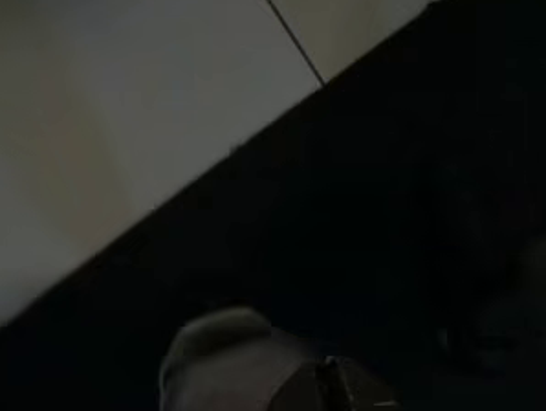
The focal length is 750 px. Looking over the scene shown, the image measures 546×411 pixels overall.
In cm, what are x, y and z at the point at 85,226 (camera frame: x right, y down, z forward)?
(-13.9, 1.6, 55.7)

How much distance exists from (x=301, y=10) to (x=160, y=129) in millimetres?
142

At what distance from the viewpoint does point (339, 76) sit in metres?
0.595

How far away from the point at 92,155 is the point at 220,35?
0.132 metres

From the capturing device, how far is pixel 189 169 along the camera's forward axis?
22.55 inches

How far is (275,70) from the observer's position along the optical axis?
58.7 cm

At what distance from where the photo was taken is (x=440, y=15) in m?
0.606

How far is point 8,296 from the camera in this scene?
1.786 ft

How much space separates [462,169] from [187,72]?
0.226m

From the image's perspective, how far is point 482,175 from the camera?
1.957 ft

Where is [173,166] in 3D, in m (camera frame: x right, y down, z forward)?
(-0.075, -0.029, 0.572)

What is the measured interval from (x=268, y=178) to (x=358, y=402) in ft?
1.625

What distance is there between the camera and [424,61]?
0.600m

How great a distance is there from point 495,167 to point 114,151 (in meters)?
0.296

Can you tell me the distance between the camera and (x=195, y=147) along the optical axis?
1.887 ft

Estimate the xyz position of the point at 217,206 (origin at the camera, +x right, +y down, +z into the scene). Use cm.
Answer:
(-4.2, 0.2, 57.2)

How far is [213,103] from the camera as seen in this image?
58.0cm
